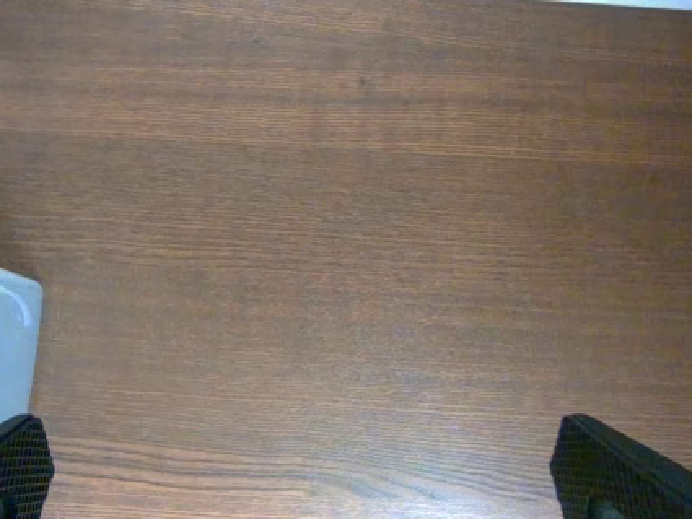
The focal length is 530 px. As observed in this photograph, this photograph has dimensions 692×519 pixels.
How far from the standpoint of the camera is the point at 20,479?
82 mm

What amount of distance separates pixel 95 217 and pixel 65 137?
0.07 m

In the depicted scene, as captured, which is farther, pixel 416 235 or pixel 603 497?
pixel 416 235

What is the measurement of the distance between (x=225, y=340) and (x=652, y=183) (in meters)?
0.39

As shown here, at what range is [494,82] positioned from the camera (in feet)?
1.54

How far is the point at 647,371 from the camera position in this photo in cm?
45.4

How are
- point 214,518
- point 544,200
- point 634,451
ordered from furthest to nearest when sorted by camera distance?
point 544,200
point 214,518
point 634,451

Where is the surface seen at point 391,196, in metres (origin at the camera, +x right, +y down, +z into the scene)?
(0.037, -0.053, 0.443)

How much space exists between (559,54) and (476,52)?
75 millimetres

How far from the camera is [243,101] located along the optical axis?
43.6cm

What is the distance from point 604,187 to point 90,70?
0.45 meters

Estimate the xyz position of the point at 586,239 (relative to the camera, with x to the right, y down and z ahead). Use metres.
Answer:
(0.200, -0.017, 0.462)

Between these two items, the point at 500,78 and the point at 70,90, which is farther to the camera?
the point at 500,78

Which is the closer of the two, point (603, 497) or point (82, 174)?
point (603, 497)

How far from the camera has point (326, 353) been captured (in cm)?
41.9

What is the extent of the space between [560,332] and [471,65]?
23.8 cm

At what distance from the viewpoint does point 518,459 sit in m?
0.43

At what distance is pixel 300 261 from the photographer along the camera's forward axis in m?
0.42

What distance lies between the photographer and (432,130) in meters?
0.46

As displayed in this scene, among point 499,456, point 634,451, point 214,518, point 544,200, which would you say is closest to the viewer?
point 634,451

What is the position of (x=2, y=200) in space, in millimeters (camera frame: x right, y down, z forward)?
(-276, -47, 398)

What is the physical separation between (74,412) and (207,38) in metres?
0.32

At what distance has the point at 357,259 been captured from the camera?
0.43m
